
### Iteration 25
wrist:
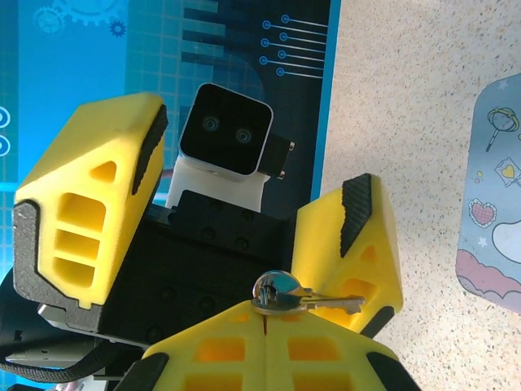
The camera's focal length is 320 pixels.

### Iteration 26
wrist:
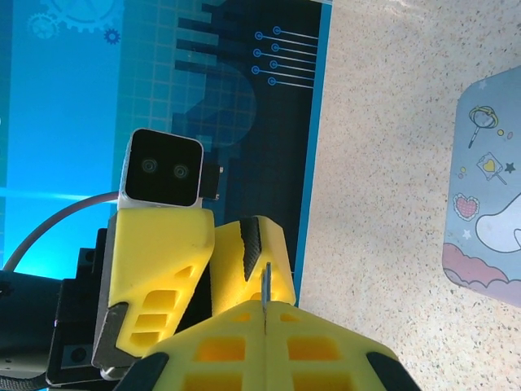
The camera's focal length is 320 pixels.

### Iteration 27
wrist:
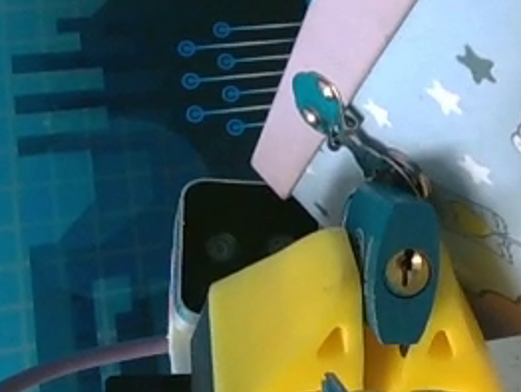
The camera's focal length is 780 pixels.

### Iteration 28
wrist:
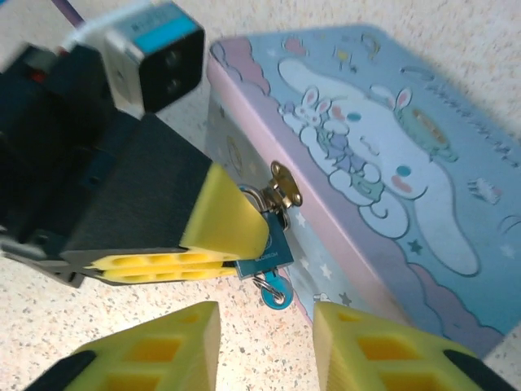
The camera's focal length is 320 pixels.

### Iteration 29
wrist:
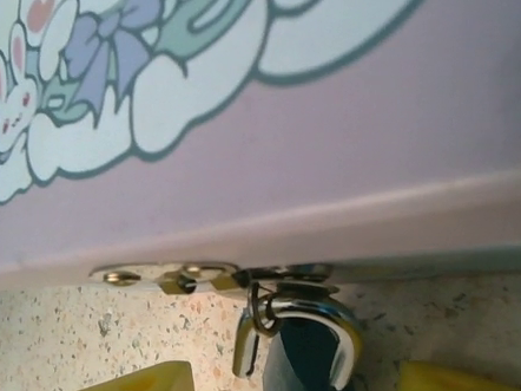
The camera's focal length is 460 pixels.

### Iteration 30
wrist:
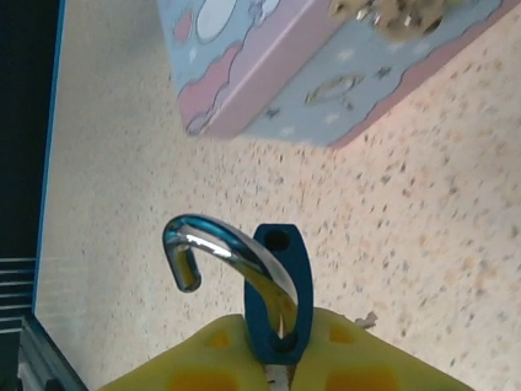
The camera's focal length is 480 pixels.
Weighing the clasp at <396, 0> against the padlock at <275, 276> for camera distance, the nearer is the padlock.
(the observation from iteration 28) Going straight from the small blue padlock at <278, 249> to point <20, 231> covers 9.3 cm.
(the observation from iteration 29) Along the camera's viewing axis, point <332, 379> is 8.4 cm out.
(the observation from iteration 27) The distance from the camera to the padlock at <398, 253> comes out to 12.8 cm.
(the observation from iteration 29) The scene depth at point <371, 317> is 10.5 cm.
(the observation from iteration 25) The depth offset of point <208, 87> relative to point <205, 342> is 9.9 cm.
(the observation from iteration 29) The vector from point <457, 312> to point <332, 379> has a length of 3.1 cm.
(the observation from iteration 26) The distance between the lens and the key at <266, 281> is 10.0 cm.
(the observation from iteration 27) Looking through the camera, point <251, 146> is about 81.5 cm away.
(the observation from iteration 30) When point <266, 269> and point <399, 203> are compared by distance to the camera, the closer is point <266, 269>.
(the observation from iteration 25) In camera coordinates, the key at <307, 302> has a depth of 8.4 cm.
